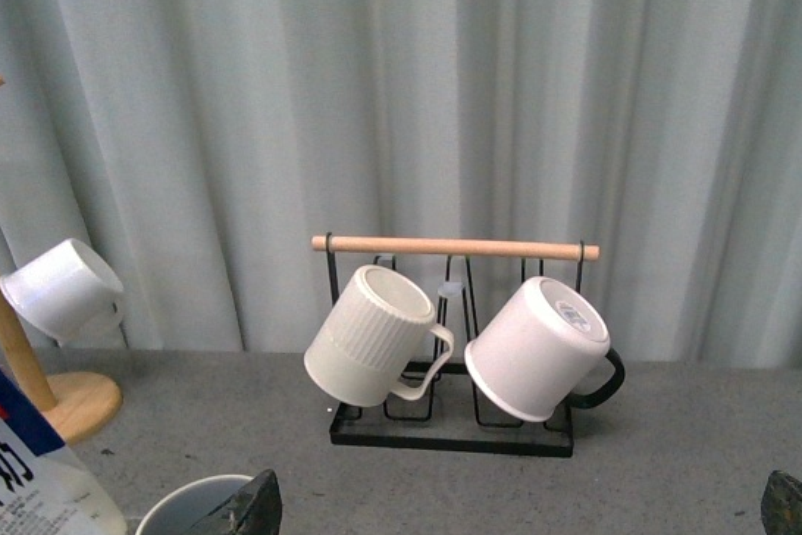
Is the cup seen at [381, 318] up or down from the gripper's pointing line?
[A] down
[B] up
[A] down
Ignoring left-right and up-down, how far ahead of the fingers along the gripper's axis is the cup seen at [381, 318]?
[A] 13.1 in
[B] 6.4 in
[A] 13.1 in
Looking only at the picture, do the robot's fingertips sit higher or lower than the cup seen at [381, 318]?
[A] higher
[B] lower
[B] lower
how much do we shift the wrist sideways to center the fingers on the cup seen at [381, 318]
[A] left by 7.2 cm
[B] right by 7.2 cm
[A] left by 7.2 cm
